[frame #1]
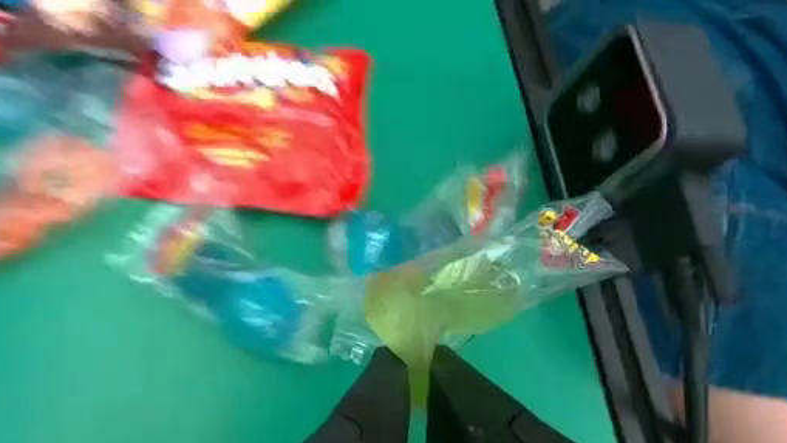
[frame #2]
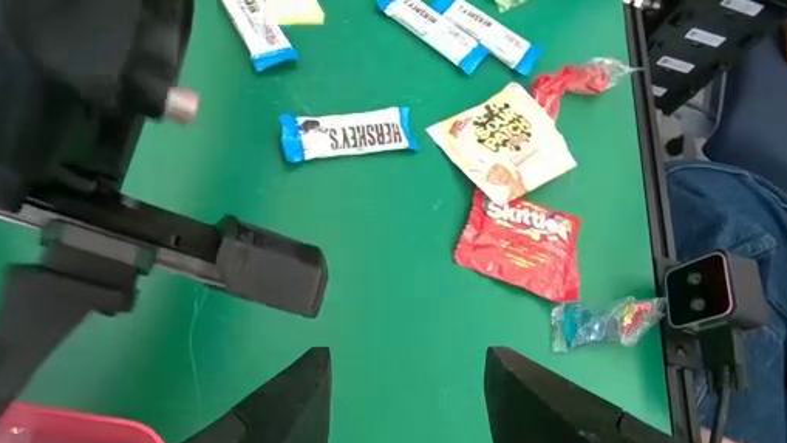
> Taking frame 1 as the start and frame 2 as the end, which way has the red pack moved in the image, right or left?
right
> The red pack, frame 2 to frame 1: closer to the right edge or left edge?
left edge
